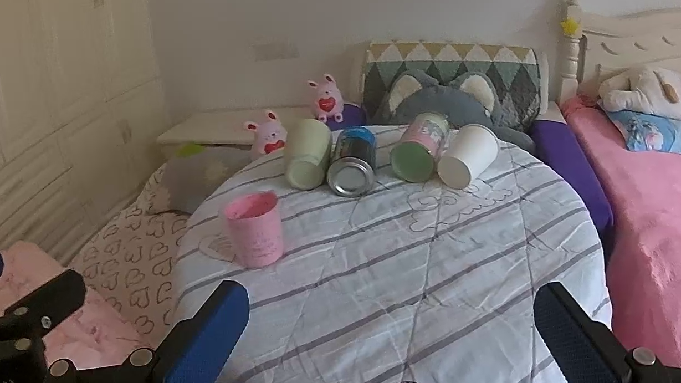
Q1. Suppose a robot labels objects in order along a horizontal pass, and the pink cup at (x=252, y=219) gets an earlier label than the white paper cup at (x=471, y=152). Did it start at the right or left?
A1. left

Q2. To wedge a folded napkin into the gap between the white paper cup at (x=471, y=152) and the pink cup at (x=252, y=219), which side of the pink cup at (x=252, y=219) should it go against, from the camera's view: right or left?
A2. right

